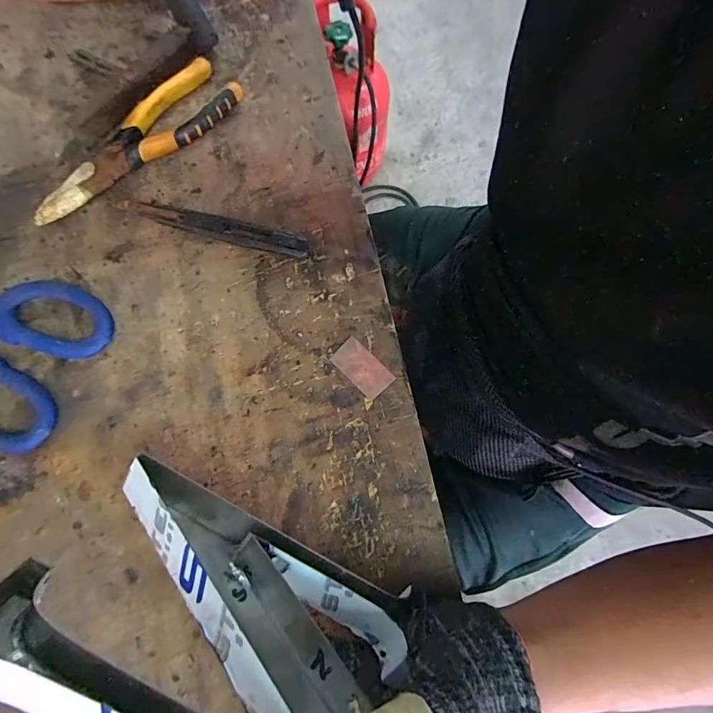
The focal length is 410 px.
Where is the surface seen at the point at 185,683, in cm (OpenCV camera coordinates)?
(-10.6, 20.4, 25.0)

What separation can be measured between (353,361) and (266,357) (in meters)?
0.065

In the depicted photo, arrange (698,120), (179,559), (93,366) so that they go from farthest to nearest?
(93,366)
(698,120)
(179,559)

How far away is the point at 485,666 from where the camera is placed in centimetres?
19.1

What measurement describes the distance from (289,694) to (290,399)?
0.169m

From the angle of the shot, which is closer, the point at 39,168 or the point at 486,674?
the point at 486,674

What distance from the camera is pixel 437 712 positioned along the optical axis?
0.169 meters

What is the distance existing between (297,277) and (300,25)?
25.2cm

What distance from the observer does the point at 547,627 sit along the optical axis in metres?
0.226

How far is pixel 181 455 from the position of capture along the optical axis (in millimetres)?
285

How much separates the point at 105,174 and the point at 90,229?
1.79 inches

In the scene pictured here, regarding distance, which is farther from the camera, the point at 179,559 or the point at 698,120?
the point at 698,120

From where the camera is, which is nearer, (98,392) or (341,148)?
(98,392)

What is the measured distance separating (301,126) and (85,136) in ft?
0.580

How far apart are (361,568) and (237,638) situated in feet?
0.342

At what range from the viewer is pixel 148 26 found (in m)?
0.378

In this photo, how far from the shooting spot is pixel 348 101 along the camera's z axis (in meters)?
0.973

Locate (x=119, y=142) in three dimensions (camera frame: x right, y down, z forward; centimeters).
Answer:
(-19.1, -17.3, 33.9)

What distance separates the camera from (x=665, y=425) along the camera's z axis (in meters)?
0.265

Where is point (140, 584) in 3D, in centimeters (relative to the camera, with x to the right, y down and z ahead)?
(-14.1, 14.9, 26.5)

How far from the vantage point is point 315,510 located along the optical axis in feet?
0.909

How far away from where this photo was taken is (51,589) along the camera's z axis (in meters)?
0.263

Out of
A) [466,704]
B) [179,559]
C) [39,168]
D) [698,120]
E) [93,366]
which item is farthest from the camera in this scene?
[39,168]
